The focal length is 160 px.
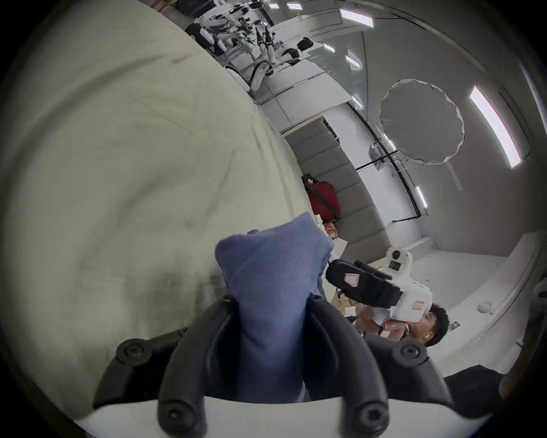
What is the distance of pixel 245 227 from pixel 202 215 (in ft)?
0.234

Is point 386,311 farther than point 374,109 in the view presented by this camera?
No

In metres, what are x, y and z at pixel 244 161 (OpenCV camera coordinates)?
(-0.055, -0.111, 0.292)

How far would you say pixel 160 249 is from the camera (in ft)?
0.303

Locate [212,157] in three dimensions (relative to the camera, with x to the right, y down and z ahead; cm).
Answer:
(-8.2, -8.2, 19.7)

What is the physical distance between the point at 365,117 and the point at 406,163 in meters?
2.772

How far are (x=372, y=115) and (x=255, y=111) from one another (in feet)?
26.078

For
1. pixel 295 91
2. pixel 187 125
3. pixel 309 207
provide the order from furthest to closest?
pixel 295 91 > pixel 309 207 > pixel 187 125

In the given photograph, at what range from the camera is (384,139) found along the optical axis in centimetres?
517.2

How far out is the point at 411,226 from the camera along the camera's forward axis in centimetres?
537.1

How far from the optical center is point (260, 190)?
306 millimetres

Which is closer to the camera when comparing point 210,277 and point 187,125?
point 210,277

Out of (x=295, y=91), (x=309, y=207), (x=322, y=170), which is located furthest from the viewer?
(x=295, y=91)

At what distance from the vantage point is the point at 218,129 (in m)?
0.243

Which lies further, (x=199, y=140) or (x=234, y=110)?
(x=234, y=110)

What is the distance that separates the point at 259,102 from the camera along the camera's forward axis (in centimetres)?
285.5

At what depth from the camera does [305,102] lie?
7.865 feet

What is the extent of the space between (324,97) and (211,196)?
312.9 centimetres

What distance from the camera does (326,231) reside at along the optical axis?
812mm

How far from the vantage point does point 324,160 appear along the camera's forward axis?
103.0cm

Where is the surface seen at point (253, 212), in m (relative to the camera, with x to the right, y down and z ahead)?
(-0.030, -0.011, 0.244)

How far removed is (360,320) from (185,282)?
0.304m

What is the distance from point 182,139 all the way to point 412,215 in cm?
750.2
